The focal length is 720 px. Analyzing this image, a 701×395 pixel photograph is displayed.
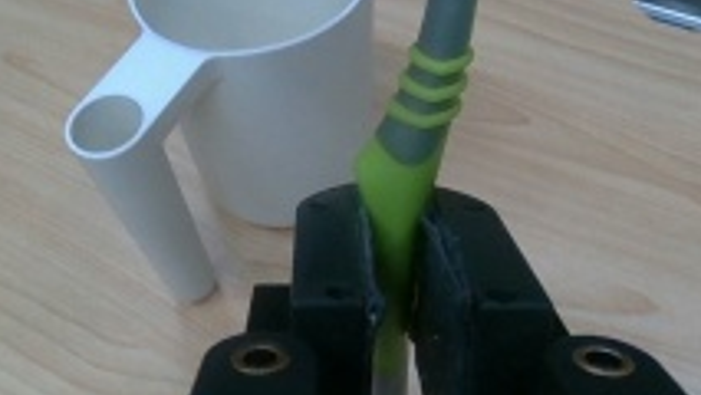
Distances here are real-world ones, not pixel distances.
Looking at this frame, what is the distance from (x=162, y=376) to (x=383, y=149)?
0.182 m

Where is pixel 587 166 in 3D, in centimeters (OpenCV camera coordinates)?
(9.4, -1.2, 29.0)

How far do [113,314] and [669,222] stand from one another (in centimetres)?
21.1

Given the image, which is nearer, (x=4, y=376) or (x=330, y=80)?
(x=330, y=80)

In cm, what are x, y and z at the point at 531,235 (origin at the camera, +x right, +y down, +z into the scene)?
(6.8, 1.4, 27.3)

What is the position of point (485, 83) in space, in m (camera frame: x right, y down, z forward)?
(0.058, -0.049, 0.316)

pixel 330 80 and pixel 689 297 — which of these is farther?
pixel 689 297

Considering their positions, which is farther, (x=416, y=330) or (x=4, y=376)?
(x=4, y=376)

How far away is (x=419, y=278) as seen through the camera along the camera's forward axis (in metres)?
0.101

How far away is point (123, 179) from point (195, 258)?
5.7 cm

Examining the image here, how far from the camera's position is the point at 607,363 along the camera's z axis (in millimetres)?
74

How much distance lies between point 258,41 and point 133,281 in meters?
0.104

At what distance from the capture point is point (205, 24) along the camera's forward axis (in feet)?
0.844

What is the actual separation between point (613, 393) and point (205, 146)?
188mm

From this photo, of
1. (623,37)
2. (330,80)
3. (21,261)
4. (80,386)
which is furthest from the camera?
(623,37)

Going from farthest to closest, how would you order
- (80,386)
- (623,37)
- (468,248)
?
(623,37), (80,386), (468,248)

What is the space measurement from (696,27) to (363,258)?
32.5 cm

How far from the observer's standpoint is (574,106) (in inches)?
12.07

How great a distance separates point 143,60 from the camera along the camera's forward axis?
0.197m

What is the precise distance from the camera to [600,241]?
0.270 metres

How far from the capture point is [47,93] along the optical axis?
12.92 inches

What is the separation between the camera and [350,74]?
22.5cm

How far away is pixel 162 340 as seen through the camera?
0.256 metres
